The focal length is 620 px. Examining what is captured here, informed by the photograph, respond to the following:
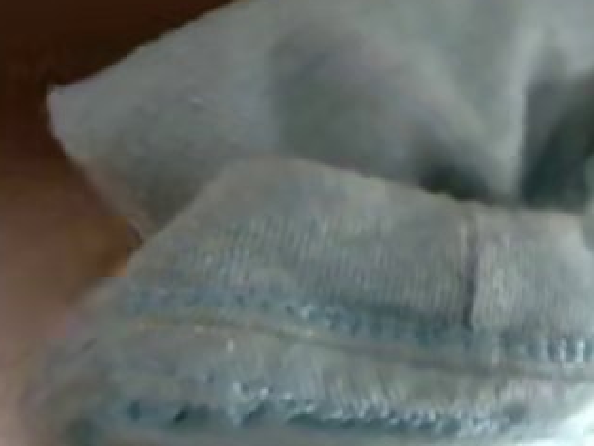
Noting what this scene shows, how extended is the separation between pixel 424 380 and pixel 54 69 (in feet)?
0.20

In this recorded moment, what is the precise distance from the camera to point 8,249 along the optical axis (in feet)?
0.30

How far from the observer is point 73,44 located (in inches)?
3.30

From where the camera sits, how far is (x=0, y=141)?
8.5 cm

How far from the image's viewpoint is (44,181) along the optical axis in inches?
3.53

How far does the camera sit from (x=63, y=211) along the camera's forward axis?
0.09 meters

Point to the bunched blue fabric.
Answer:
(408, 270)

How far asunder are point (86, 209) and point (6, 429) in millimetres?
38

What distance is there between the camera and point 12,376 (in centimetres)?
10.0

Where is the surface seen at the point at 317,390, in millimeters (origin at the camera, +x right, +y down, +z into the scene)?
(3, 19, 71)

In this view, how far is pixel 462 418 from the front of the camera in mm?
72

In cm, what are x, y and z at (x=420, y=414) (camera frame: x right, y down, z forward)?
(1.4, 2.2, 7.1)

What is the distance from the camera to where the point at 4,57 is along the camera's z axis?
0.267 ft
